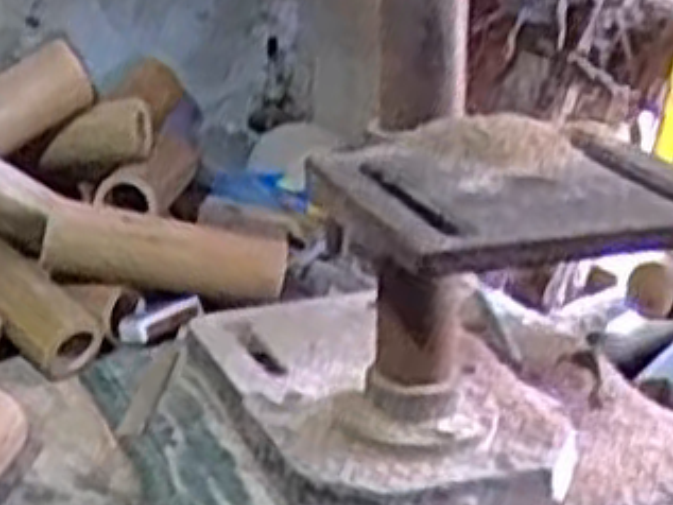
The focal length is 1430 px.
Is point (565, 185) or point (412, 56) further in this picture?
point (412, 56)

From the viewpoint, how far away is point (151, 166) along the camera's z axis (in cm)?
112.9

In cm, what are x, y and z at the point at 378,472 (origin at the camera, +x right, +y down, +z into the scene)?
(2.4, 12.5, 82.5)

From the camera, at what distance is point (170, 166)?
1.138 metres

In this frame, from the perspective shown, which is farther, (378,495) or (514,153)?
(378,495)

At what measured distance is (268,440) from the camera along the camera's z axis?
878 mm

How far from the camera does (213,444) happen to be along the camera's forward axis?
920 millimetres

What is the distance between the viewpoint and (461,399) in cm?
86.0

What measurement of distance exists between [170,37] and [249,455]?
0.561 metres

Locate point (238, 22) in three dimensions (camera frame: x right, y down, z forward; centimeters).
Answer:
(-9.3, -21.8, 136.8)

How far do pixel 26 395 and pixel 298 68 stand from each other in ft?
1.696

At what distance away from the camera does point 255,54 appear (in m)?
1.386

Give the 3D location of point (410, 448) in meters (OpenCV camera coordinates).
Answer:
(0.042, 0.113, 0.834)

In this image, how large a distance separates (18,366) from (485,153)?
1.409ft

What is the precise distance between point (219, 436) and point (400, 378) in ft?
0.466

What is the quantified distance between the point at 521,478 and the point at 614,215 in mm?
234

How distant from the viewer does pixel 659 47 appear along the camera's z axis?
3.514 feet

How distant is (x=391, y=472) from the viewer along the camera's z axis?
2.707ft

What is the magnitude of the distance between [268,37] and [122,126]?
29.1cm

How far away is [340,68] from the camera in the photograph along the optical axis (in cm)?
135.5

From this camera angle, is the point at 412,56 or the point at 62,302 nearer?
the point at 412,56

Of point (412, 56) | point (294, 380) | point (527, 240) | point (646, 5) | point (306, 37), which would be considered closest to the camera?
point (527, 240)

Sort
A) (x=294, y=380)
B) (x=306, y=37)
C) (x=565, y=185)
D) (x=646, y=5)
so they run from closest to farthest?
1. (x=565, y=185)
2. (x=294, y=380)
3. (x=646, y=5)
4. (x=306, y=37)
